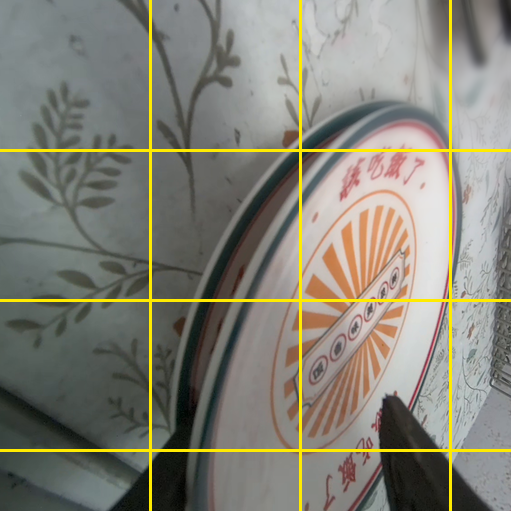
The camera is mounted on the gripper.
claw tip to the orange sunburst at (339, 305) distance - 4 cm
